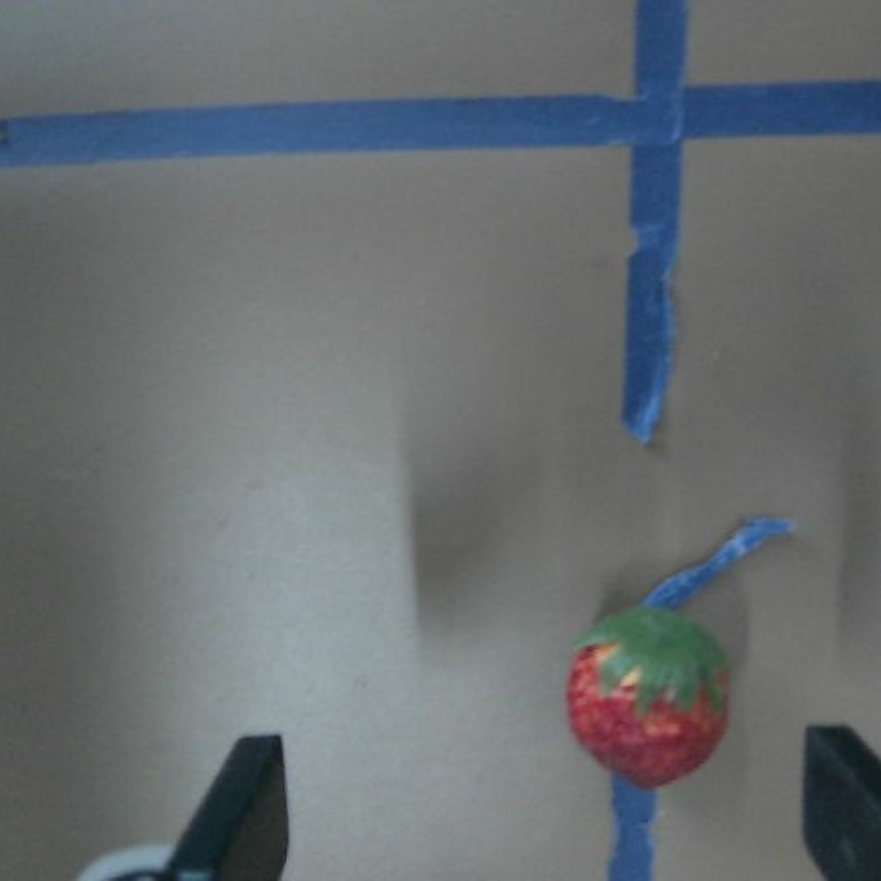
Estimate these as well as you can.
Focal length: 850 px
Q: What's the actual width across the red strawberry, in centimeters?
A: Looks like 3.0 centimetres.
